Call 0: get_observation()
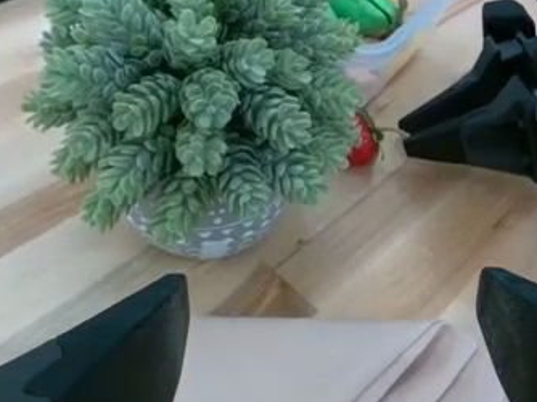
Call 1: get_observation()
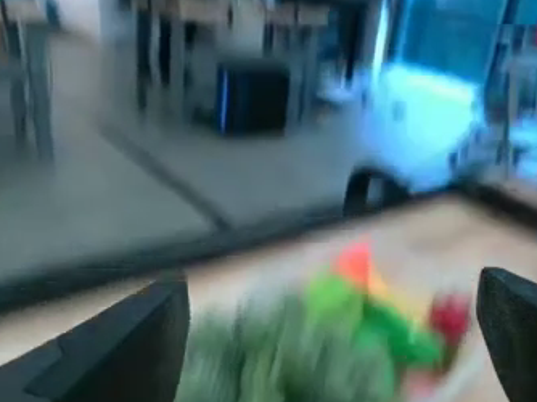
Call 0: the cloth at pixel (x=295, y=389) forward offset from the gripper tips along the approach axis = 7.4 centimetres
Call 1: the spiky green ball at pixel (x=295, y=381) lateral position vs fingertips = left by 0.6 centimetres
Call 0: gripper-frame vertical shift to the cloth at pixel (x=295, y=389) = down by 8.7 centimetres
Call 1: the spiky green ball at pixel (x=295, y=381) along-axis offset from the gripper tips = 8.8 centimetres
